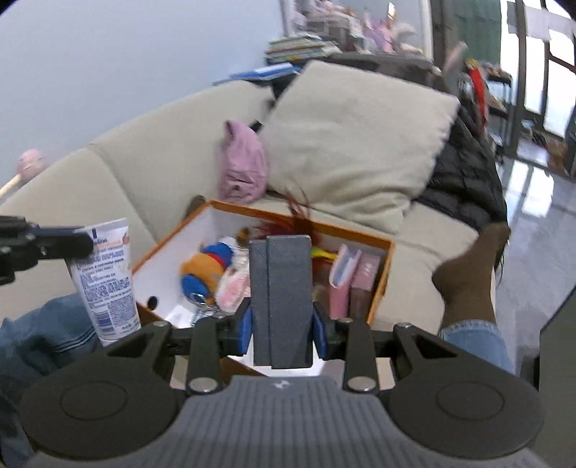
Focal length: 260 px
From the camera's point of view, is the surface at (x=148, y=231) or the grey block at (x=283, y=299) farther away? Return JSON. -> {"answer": "surface at (x=148, y=231)"}
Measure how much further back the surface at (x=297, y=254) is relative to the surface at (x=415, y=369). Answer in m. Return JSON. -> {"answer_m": 0.064}
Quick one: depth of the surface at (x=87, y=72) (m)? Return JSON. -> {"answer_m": 0.467}
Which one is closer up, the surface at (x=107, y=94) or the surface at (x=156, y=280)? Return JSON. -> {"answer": "surface at (x=156, y=280)"}
